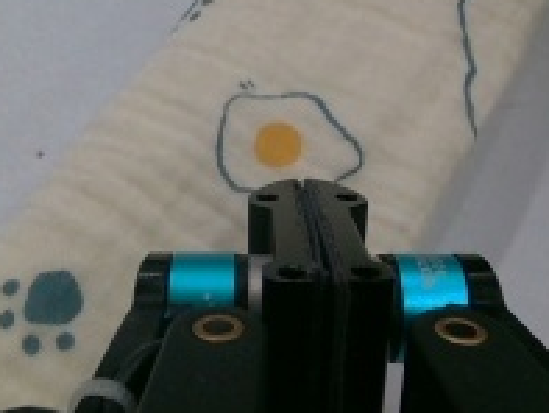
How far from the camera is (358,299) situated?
7.7 centimetres

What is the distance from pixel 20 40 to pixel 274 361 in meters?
0.123

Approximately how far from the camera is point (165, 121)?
128 millimetres

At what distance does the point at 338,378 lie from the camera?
0.260ft

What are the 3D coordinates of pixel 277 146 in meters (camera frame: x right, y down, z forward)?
(0.000, -0.013, 0.128)

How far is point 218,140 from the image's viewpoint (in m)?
0.127

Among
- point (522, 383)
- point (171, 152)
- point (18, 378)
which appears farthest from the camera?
point (171, 152)

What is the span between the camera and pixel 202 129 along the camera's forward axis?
128 mm

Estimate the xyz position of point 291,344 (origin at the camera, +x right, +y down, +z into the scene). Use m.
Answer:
(0.002, 0.018, 0.078)

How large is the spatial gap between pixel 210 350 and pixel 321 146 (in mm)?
71

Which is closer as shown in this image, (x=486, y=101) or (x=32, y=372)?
(x=32, y=372)

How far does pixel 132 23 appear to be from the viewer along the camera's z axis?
0.539 ft

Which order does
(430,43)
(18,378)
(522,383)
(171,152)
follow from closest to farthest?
1. (522,383)
2. (18,378)
3. (171,152)
4. (430,43)

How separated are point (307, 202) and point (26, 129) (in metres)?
0.083

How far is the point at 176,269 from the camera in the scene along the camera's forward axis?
0.271ft

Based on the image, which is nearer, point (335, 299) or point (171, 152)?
point (335, 299)

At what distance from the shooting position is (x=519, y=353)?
68 millimetres

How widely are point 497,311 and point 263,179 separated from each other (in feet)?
0.165

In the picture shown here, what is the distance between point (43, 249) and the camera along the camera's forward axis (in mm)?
116

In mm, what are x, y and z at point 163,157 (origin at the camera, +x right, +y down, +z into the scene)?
(-23, -10, 124)

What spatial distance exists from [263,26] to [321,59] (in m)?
0.016

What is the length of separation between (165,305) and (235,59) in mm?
73

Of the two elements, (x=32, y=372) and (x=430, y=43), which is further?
(x=430, y=43)
